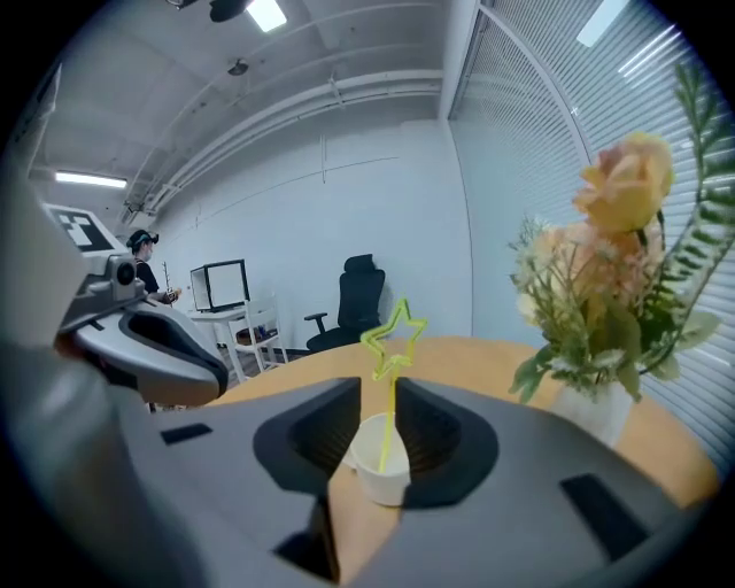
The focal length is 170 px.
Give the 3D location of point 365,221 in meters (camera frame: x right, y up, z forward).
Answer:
(-0.073, 0.725, 1.724)

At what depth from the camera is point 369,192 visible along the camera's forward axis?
1.675 m

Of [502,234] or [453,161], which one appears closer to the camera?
[502,234]

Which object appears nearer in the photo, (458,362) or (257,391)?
(257,391)

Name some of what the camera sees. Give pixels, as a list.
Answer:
- cup (381, 464)
- star stick (391, 332)

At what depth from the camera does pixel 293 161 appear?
5.661 ft

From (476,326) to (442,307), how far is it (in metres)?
0.394

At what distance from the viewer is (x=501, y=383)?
0.307 meters

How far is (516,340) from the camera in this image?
2.560ft

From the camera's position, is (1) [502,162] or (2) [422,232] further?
(2) [422,232]

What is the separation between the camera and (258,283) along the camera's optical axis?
2009 millimetres

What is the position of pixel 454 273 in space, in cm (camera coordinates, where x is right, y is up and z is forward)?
(79.9, 16.6, 160.5)

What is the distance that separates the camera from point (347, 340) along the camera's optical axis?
1425 mm

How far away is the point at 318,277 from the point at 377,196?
1.074 metres

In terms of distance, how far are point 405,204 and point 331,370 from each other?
65.94 inches

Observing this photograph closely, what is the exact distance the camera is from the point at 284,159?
5.690ft

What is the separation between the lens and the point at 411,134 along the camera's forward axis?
150.9cm

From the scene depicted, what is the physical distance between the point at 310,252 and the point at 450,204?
1.563m
